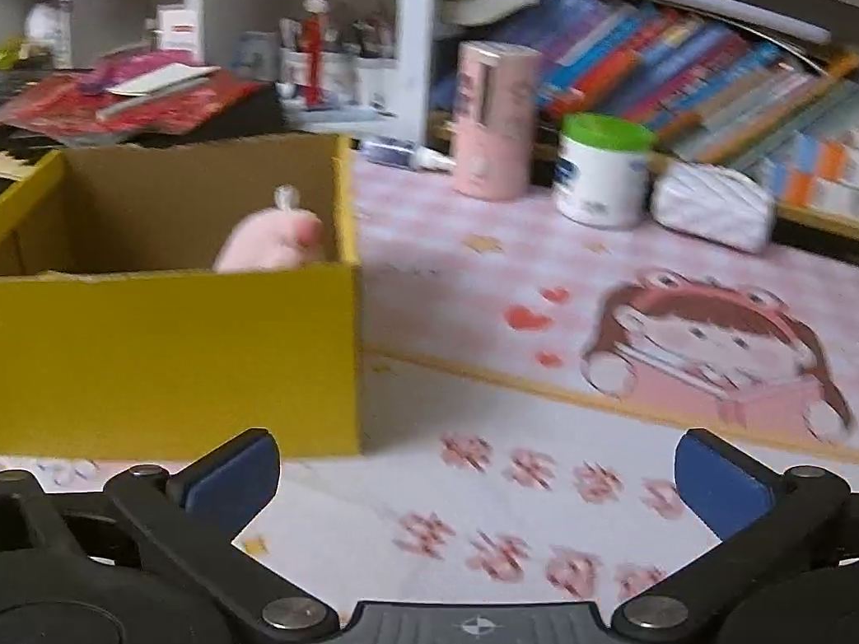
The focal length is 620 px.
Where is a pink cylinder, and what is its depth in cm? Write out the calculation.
Location: (492, 120)
Endpoints: (486, 200), (501, 43)
Apparent span = √((501 - 486)² + (200 - 43)²) = 158 px
Actual span ≈ 17.0 cm
Distance from the camera = focal length · actual span / apparent span = 620 · 17.0 / 158 = 66.7 cm
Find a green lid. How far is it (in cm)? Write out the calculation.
Location: (609, 133)
Endpoints: (562, 126), (655, 140)
Apparent span = √((655 - 562)² + (140 - 126)²) = 94 px
Actual span ≈ 9.7 cm
Distance from the camera = focal length · actual span / apparent span = 620 · 9.7 / 94 = 64.0 cm
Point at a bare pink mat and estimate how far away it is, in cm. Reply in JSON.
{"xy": [661, 384], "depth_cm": 40.9}
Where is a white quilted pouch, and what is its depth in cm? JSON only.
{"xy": [715, 211], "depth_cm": 60.2}
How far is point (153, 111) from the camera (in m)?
0.691
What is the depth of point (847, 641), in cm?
4.6
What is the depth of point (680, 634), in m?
0.053
